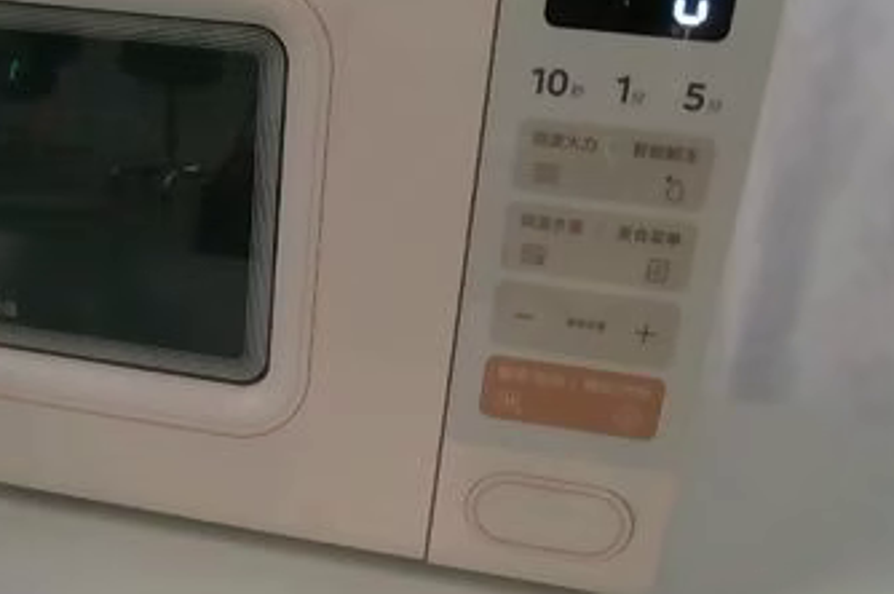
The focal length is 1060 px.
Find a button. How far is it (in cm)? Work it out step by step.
Pixel: (512, 509)
Edge pixels: (468, 501), (632, 529)
Span in the image = sqrt((632 - 468)^2 + (529 - 501)^2) = 166 px
True span: about 5.6 cm
Distance = focal length * true span / span in the image = 1060 * 5.6 / 166 = 35.8 cm
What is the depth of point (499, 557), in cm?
37.6
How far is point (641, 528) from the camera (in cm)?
36.0
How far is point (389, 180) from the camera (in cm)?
33.5
